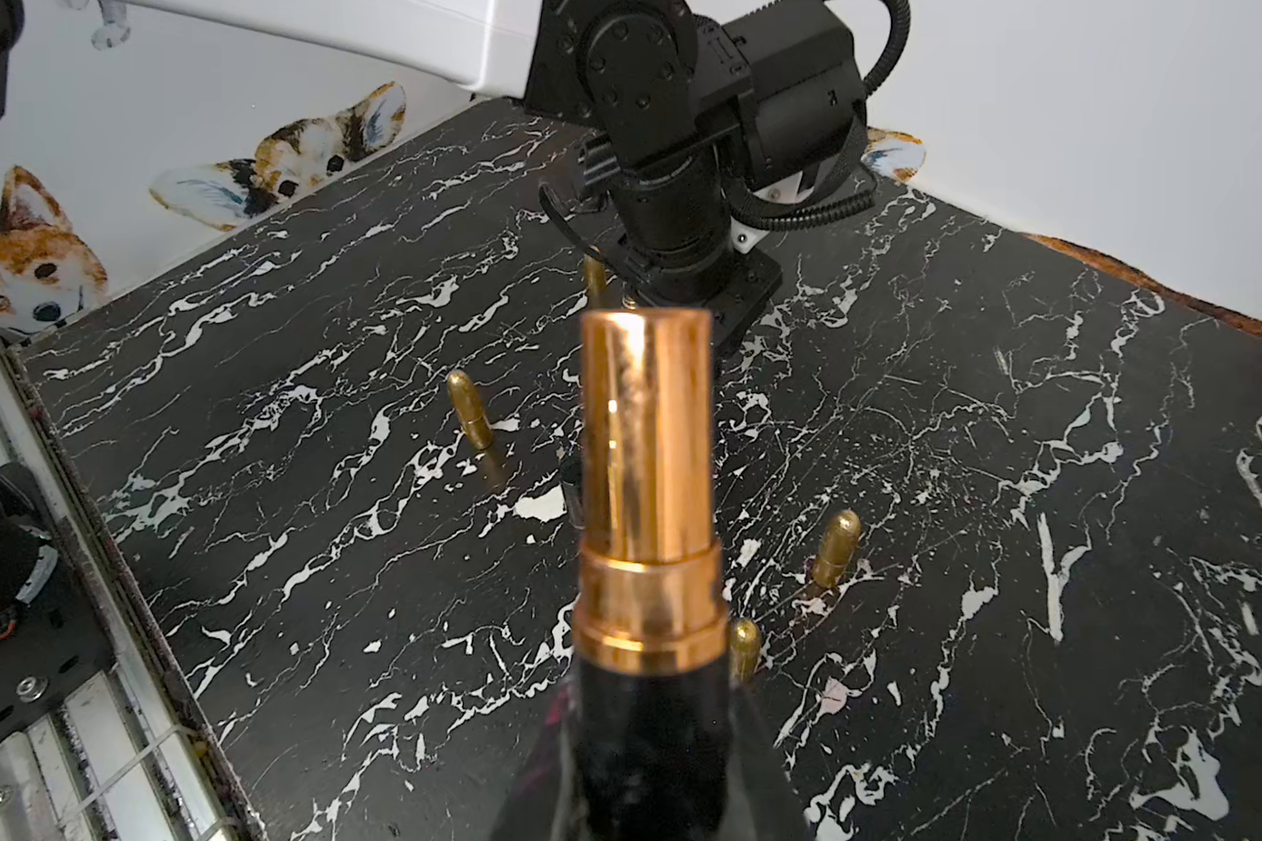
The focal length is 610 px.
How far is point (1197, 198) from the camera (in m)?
0.49
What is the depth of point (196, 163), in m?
0.64
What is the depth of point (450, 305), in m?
0.56
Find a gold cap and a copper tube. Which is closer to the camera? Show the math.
Gold cap: pixel (823, 577), depth ≈ 38.2 cm
Copper tube: pixel (641, 521), depth ≈ 6.3 cm
Depths: 6.3 < 38.2
Answer: copper tube
